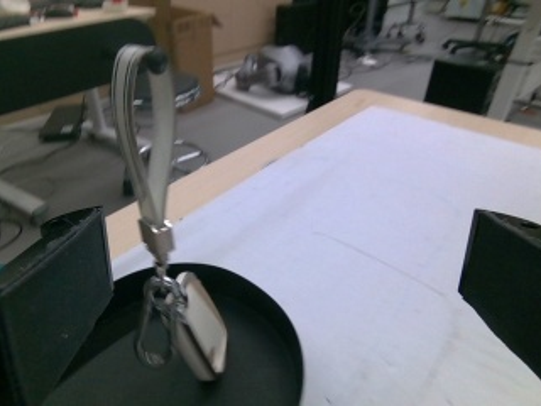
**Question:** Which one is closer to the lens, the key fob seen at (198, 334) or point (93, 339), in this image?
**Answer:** key fob seen at (198, 334)

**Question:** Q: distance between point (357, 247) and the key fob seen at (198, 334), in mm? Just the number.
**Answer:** 176

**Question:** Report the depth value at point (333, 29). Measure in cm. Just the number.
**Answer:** 125.8

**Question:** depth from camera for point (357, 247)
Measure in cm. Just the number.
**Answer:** 33.0

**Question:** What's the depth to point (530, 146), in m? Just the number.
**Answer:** 0.528

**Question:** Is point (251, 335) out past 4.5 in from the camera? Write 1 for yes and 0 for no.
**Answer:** 1

